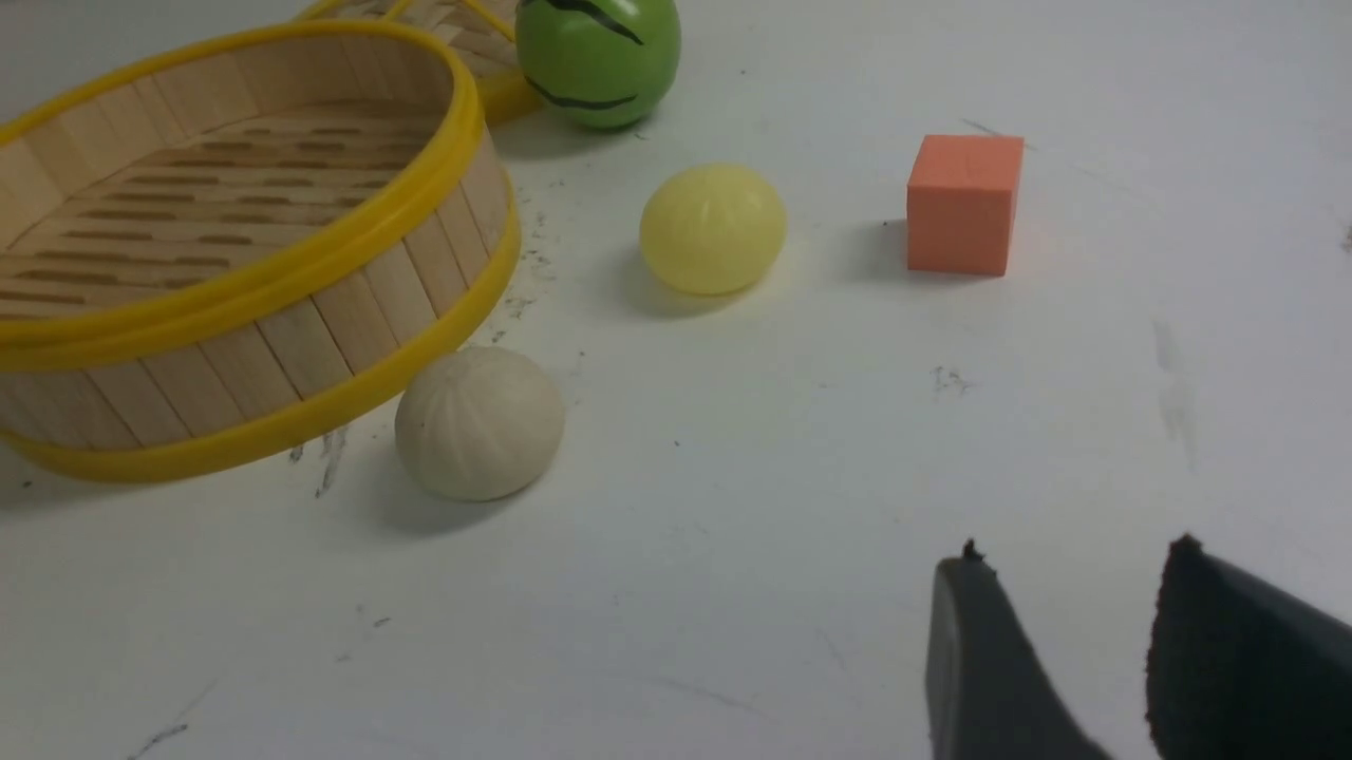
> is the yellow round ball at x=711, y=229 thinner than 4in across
Yes.
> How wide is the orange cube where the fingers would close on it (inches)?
1.4in.
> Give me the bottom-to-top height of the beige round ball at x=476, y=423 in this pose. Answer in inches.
1.5in.
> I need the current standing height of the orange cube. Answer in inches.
1.4in.
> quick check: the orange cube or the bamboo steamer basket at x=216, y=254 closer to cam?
The orange cube.
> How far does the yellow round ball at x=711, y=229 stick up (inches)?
1.5in.
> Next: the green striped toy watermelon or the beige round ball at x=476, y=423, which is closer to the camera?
The beige round ball.
